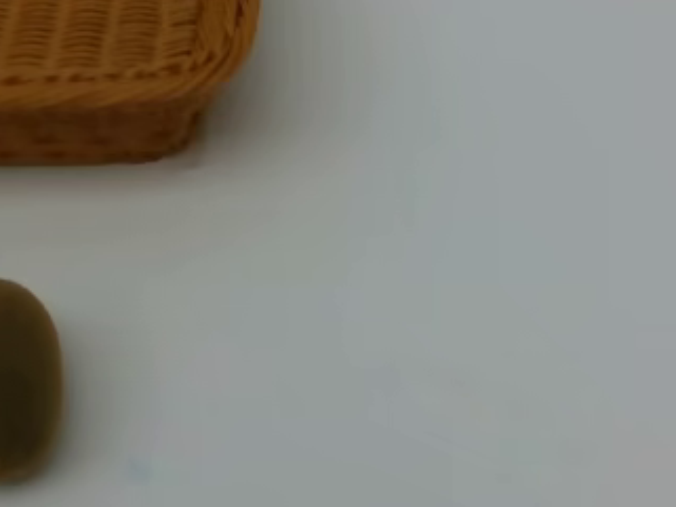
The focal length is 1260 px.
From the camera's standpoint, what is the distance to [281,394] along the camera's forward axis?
45.5 cm

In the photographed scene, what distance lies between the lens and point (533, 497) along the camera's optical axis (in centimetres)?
42.6

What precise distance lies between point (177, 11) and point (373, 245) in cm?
17.9

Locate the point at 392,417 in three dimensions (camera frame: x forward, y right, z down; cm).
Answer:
(44.7, 1.9, 5.8)

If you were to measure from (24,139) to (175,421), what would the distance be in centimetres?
14.8

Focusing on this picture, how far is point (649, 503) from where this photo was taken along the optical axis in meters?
0.43

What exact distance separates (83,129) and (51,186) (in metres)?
0.04

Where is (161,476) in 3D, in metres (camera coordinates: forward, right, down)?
(0.430, -0.060, 0.076)

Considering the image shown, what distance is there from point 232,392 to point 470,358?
8.7cm

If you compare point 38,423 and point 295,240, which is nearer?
point 38,423

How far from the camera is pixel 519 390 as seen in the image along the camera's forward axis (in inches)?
17.94

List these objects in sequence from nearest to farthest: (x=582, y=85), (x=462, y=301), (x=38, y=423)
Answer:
(x=38, y=423), (x=462, y=301), (x=582, y=85)

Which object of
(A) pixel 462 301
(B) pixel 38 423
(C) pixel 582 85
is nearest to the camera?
(B) pixel 38 423

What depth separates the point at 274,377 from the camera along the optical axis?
0.46 meters

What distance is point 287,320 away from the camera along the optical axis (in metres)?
0.48

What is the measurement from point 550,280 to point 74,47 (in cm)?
25.0

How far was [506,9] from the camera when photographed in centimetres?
61.5

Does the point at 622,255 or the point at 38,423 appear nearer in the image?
the point at 38,423

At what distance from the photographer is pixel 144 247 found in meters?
0.51

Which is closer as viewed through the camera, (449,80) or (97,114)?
(97,114)

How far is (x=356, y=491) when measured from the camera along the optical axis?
1.399 feet

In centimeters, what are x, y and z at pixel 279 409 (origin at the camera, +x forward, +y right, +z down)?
(45.0, -2.1, 5.5)

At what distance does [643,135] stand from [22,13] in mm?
294
